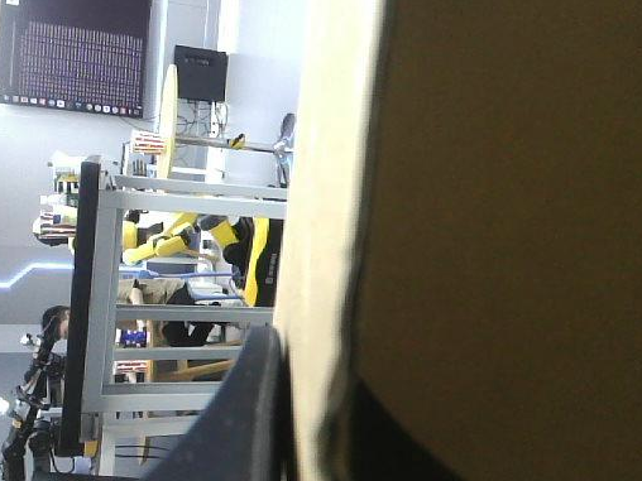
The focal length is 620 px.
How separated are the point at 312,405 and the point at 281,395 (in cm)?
1.0

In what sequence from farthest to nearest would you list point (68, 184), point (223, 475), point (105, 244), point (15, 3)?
1. point (15, 3)
2. point (68, 184)
3. point (105, 244)
4. point (223, 475)

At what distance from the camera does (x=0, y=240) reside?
6.647 m

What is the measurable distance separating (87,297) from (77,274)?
76mm

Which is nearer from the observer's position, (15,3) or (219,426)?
(219,426)

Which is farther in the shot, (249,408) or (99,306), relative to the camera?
(99,306)

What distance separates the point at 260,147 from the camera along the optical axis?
4848 mm

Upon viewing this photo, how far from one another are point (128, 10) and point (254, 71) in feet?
6.802

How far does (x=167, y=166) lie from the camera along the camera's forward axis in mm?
3508

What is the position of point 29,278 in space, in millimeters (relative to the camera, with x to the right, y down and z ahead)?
(-3219, 420, 6813)

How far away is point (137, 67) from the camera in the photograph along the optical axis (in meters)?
6.700

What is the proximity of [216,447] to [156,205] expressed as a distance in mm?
1758

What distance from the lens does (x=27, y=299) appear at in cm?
686.4

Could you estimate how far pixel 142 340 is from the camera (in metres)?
3.639

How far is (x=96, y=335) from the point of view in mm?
1871

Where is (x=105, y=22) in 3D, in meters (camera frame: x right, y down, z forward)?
(-2.313, -2.352, 6.523)

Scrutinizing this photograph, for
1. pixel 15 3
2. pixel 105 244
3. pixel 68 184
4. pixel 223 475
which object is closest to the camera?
pixel 223 475

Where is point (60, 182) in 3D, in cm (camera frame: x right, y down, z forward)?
(-124.1, -27.7, 291.2)

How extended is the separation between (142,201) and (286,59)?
10.817ft

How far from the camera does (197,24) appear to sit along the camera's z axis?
6.826m

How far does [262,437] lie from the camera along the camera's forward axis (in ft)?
0.263

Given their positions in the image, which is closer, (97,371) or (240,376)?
(240,376)

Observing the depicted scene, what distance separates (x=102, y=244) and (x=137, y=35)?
17.962ft
